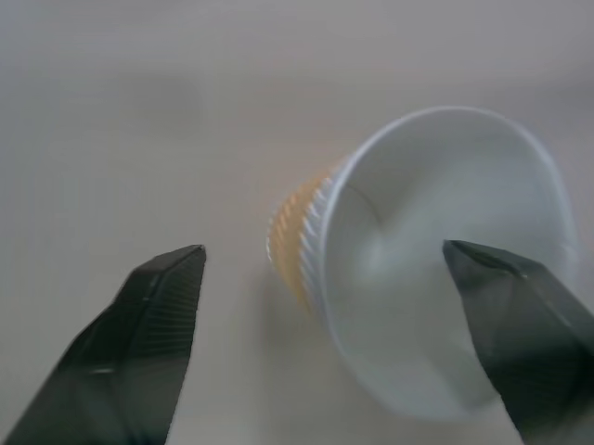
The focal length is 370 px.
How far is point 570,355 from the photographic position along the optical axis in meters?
0.059

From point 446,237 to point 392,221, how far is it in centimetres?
2.9

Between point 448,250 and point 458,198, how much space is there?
0.103 feet

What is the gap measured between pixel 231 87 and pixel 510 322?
13.8 centimetres

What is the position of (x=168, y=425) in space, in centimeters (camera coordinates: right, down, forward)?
(-2.5, 4.1, 7.4)

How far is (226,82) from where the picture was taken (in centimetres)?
16.0

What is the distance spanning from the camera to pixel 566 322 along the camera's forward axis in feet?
0.197

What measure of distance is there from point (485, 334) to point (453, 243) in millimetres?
24

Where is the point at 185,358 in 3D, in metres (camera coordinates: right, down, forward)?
(-0.025, 0.032, 0.085)

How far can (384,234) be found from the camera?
16.6 cm

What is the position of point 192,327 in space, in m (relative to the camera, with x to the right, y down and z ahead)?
(-0.025, 0.027, 0.092)

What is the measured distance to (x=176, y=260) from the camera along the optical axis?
0.081 m

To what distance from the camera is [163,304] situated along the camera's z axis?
0.234ft

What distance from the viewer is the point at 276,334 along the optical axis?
0.156 m

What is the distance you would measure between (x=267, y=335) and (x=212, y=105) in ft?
0.332

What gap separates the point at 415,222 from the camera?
5.74 inches

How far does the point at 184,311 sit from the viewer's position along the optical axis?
0.084m

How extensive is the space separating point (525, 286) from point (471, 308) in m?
0.020
